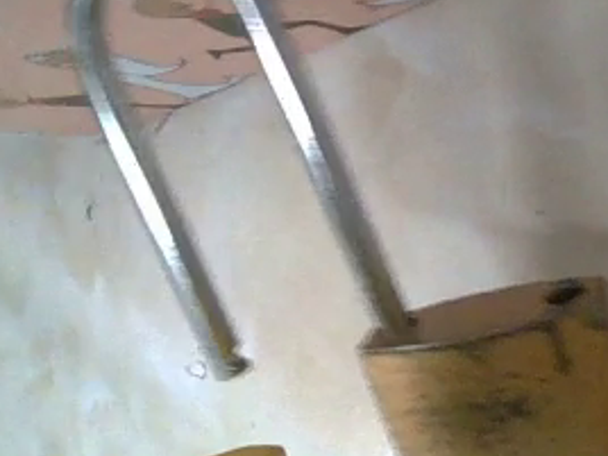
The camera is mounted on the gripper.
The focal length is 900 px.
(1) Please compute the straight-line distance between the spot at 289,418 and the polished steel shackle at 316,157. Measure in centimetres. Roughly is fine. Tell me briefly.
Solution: I'd say 7 cm.
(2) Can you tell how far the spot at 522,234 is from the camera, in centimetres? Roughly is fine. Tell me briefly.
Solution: Estimated at 12 cm.
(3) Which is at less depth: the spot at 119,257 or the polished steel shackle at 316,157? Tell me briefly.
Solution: The polished steel shackle at 316,157.
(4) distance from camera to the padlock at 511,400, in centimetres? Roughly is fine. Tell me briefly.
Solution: Looks like 10 cm.
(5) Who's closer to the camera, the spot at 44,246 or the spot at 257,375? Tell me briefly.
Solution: That would be the spot at 257,375.
